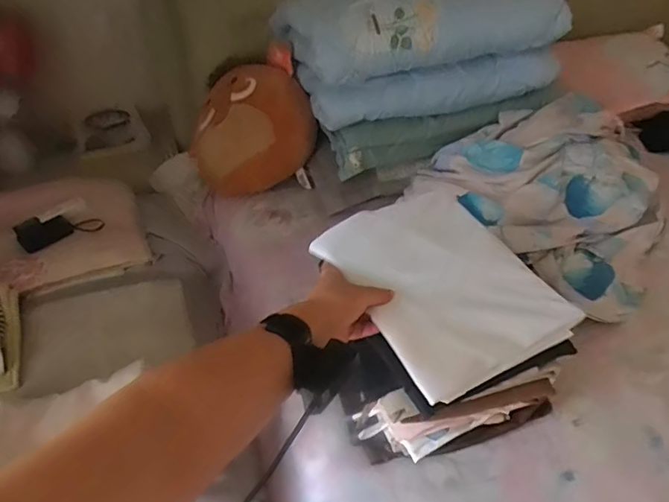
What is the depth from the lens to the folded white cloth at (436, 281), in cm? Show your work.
Edge pixels: (386, 206), (513, 367)
Actual size across the line of sight: about 26.9 cm
Size in the image = sqrt((513 - 386)^2 + (367 - 206)^2) = 205 px
Focal length: about 500 px
Depth = focal length * actual size / size in the image = 500 * 26.9 / 205 = 65.6 cm
